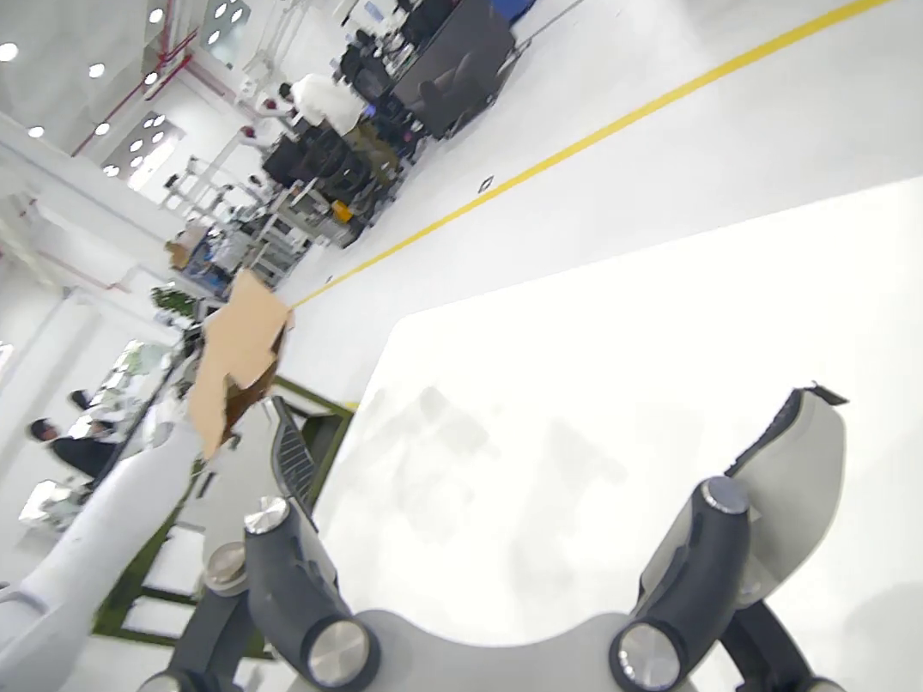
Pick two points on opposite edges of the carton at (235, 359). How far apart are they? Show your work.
Physical size ≈ 19.0 cm
Endpoints: (205, 457), (261, 281)
Size in the image = sqrt((261 - 205)^2 + (457 - 281)^2) = 185 px
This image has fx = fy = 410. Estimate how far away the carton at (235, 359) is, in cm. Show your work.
Distance = focal length * physical size / size in the image = 410 * 19.0 / 185 = 42.1 cm
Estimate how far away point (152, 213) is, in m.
4.364
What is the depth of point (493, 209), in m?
2.164
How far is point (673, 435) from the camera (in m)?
0.337
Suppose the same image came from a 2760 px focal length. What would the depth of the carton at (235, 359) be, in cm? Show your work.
Distance = focal length * physical size / size in the image = 2760 * 19.0 / 185 = 283.5 cm
